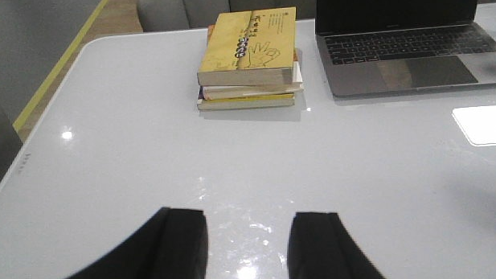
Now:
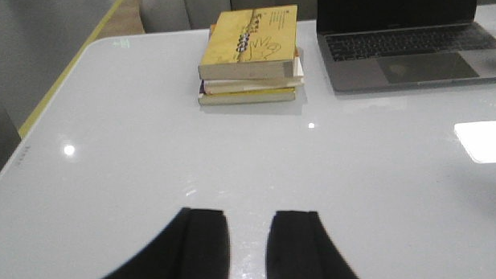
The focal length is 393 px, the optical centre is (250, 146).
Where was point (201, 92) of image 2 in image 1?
[200, 97]
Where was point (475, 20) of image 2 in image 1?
[475, 20]
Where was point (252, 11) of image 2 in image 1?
[251, 13]
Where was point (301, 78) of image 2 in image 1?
[300, 84]
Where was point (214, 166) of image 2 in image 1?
[214, 176]
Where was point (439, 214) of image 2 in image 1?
[435, 227]
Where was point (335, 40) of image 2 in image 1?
[334, 42]
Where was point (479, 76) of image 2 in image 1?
[478, 82]
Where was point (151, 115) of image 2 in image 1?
[150, 120]
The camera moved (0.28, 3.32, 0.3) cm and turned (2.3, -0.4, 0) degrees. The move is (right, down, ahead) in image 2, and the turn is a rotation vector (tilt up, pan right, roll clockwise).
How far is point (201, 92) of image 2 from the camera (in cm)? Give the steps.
Match in image 1: (200, 97)
Lens distortion: small
With the camera's turn undone = (200, 97) rotated by (-2.3, 0.4, 0) degrees = (203, 113)
Parallax in y = 113 − 92 = 21 px
Pixels from centre = 113 − 146 = -33 px
Depth = (focal length × move down − pixels from centre × move ahead) / parallax = (393 × 3.32 − (-33) × 0.3) / 21 = (1304.76 − (-9.9)) / 21 = 1314.66 / 21 = 62.6 cm
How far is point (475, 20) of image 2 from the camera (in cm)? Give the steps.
Match in image 1: (475, 20)
Lens distortion: small
With the camera's turn undone = (475, 20) rotated by (-2.3, 0.4, 0) degrees = (476, 37)
Parallax in y = 37 − 20 = 17 px
Pixels from centre = 37 − 146 = -109 px
Depth = (focal length × move down − pixels from centre × move ahead) / parallax = (393 × 3.32 − (-109) × 0.3) / 17 = (1304.76 − (-32.7)) / 17 = 1337.46 / 17 = 78.7 cm
